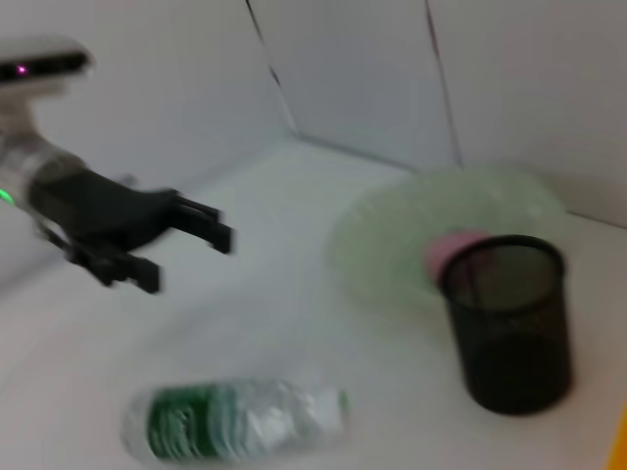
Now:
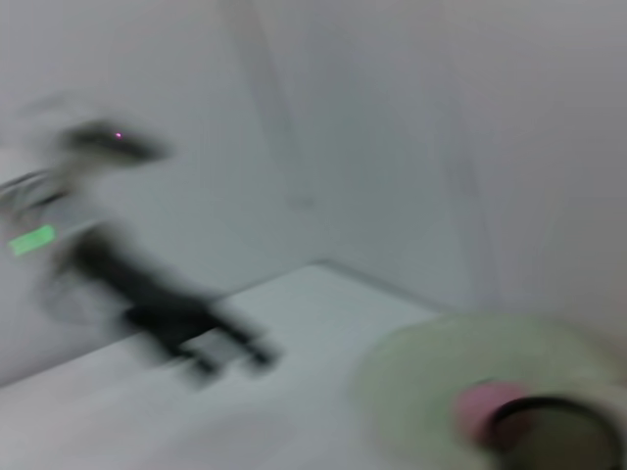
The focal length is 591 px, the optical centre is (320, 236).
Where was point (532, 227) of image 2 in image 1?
[463, 87]
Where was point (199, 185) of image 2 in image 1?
[132, 84]
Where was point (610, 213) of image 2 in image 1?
[532, 66]
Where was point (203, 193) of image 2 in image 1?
[137, 92]
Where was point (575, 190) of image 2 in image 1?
[498, 46]
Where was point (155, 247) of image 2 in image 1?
[100, 154]
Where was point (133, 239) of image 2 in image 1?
[77, 149]
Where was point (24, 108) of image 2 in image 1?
out of view
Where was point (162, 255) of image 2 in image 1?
[109, 161]
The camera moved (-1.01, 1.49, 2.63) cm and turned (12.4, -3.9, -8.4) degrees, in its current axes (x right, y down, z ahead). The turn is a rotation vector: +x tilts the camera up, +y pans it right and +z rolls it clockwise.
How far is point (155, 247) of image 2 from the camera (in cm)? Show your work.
In image 1: (100, 154)
Lens distortion: small
With the camera's turn undone = (100, 154) rotated by (-12.4, 3.9, 8.4) degrees = (152, 255)
Parallax in y = 255 − 247 = 8 px, too small to triangulate
Depth by eye ≈ 88.3 cm
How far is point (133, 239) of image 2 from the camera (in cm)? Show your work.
In image 1: (77, 149)
Lens distortion: small
With the camera's turn undone = (77, 149) rotated by (-12.4, 3.9, 8.4) degrees = (131, 247)
Parallax in y = 247 − 239 = 8 px, too small to triangulate
Depth by eye ≈ 86.7 cm
